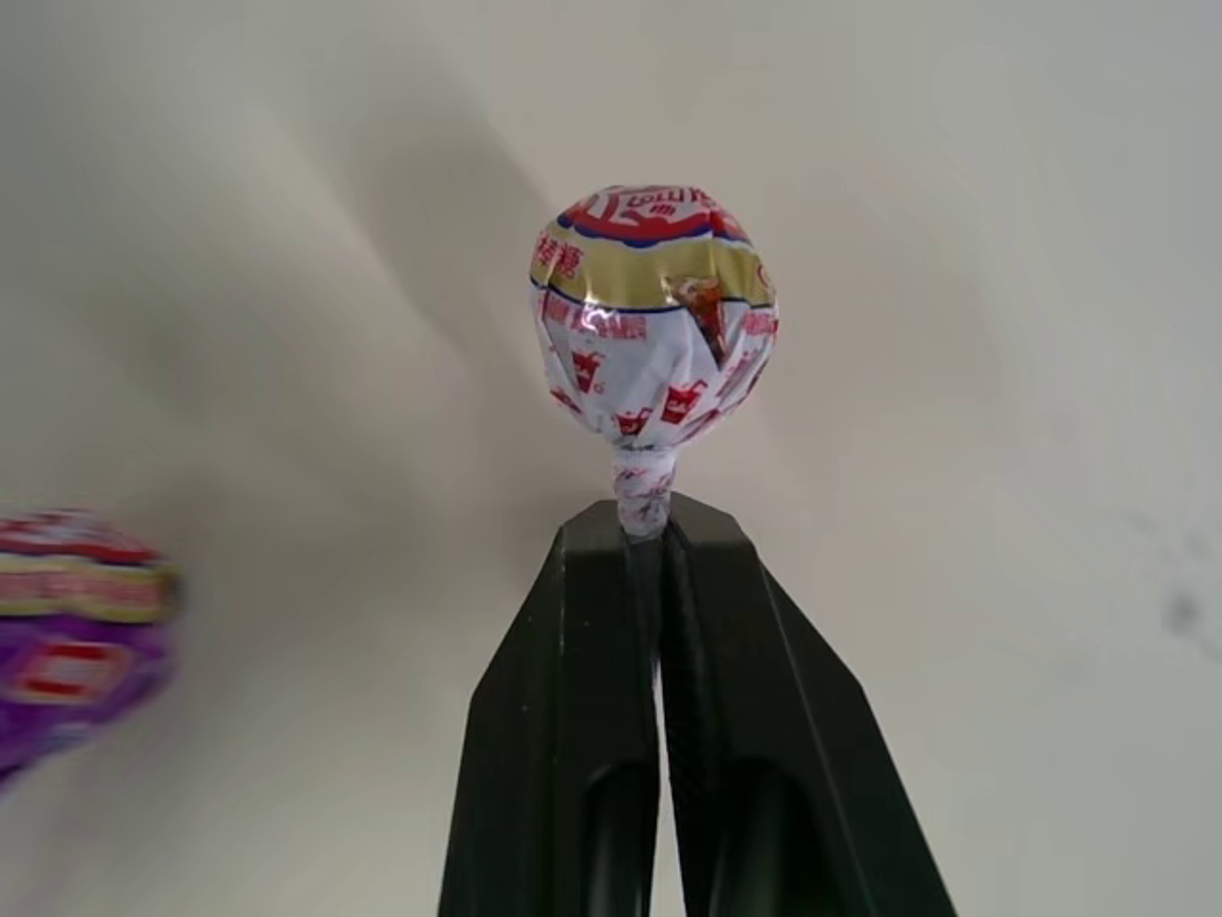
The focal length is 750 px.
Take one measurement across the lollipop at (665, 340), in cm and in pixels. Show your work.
Real size ≈ 2.6 cm
Endpoints: (557, 400), (771, 283)
Size in the image = √((771 − 557)² + (400 − 283)²) = 244 px
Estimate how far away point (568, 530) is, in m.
0.085
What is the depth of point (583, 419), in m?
0.083
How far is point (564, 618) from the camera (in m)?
0.071
